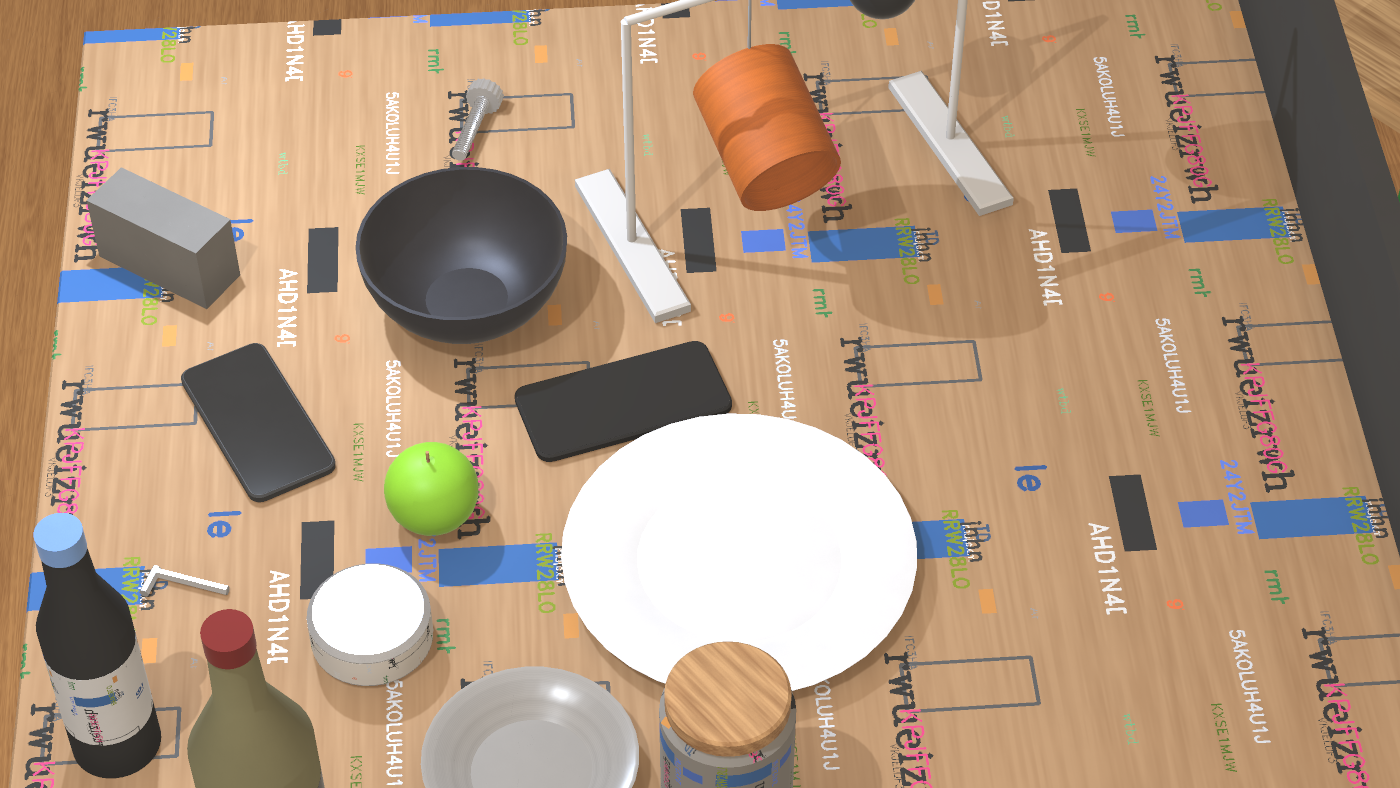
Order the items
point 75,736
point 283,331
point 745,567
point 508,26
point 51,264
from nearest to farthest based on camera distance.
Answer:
point 75,736 < point 745,567 < point 283,331 < point 508,26 < point 51,264

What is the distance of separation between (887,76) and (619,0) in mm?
1125

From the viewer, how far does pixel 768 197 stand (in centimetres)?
215.6

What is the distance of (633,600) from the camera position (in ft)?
6.554

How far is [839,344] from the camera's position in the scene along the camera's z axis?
7.098 feet

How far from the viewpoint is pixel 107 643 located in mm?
1809

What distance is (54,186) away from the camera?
322.8 centimetres

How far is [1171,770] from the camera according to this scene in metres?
1.916

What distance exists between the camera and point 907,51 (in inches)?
93.49

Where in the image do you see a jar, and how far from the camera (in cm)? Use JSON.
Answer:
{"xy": [727, 720], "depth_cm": 176.8}

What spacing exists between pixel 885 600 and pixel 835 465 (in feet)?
0.413

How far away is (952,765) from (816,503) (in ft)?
0.776

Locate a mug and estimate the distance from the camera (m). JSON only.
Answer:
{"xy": [766, 127], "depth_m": 2.095}

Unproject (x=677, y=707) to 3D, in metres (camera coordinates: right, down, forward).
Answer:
(-0.014, 0.195, 1.774)

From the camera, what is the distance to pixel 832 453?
6.816 ft

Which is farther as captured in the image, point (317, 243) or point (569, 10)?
point (569, 10)

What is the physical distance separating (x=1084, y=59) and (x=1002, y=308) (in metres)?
0.292

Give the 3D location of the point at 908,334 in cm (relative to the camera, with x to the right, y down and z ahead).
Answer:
(15.9, -4.5, 217.0)

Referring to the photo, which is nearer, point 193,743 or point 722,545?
point 193,743
